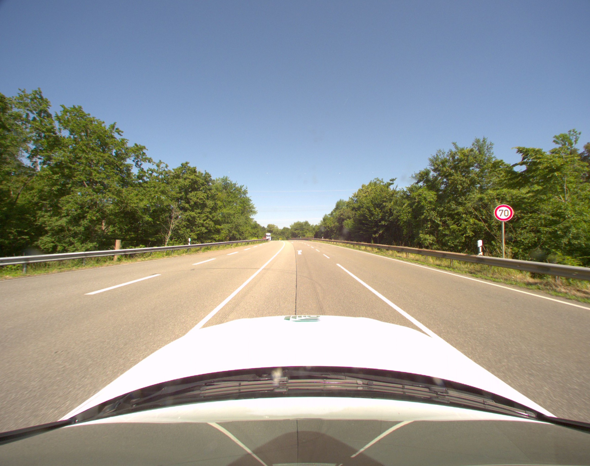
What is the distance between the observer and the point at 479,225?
1500 cm

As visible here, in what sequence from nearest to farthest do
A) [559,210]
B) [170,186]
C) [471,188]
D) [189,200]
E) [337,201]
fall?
[559,210]
[471,188]
[170,186]
[189,200]
[337,201]

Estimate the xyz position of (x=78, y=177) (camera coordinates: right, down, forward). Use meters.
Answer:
(-20.29, -4.95, 20.30)

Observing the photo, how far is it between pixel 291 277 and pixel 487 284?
5.88 m

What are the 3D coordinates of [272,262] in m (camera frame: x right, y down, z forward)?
(-1.48, 1.67, 12.36)

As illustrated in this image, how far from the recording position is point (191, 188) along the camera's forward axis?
39474mm

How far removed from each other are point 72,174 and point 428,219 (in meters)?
32.4

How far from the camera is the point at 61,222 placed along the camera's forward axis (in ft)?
65.7

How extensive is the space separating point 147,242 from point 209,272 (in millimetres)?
29981

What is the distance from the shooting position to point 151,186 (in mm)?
27357

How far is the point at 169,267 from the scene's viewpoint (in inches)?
427

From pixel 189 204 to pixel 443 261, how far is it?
39.3m

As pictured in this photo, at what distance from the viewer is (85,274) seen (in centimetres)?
894

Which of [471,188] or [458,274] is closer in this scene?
[458,274]

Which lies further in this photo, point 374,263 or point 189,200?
point 189,200

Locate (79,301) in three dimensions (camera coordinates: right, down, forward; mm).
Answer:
(-5275, 1647, 5295)

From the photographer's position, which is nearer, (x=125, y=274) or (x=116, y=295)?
(x=116, y=295)

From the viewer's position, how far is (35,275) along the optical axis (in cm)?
870

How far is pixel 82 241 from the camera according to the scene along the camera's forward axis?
2182 cm

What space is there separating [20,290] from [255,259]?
906cm

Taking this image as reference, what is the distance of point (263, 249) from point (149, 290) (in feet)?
56.0

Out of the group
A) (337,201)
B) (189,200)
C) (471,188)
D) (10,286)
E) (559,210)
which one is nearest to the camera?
(10,286)

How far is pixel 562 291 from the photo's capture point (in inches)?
212
